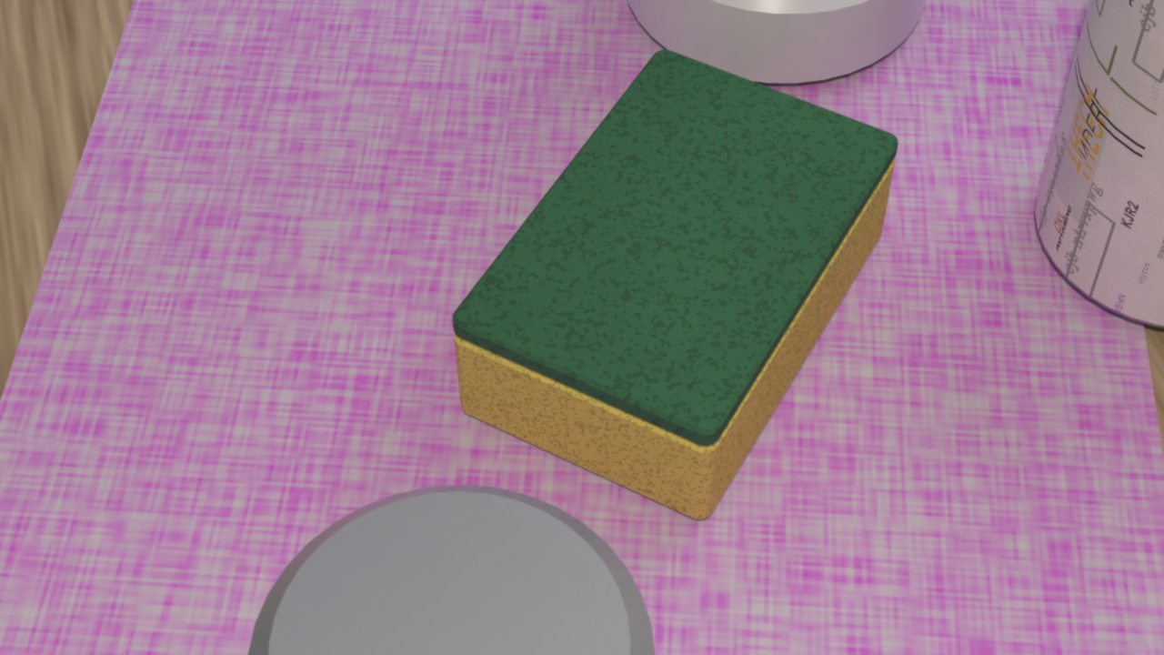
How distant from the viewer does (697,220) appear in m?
0.462

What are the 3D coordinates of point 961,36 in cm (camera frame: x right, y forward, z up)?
(11.6, 56.0, 8.9)

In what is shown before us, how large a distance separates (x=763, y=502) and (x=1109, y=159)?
12.1 cm

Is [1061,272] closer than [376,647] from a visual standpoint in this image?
No

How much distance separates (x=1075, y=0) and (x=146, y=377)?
11.97 inches

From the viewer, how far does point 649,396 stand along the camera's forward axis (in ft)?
1.405

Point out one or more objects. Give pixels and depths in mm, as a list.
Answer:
- sponge (674, 280): 450 mm

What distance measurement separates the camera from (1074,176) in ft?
1.554

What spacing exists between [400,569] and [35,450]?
0.646 feet

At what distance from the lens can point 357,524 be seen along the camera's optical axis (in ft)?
1.012

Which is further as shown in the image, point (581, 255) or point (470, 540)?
point (581, 255)

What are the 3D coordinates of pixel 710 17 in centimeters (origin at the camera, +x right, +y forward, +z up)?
(3.7, 53.0, 8.9)

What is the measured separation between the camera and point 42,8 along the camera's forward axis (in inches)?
22.56

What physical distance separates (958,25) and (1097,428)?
0.499 feet

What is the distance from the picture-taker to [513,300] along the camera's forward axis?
446 millimetres

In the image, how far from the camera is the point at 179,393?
18.81 inches

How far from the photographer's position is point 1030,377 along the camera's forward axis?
479mm

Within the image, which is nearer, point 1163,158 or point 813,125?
point 1163,158
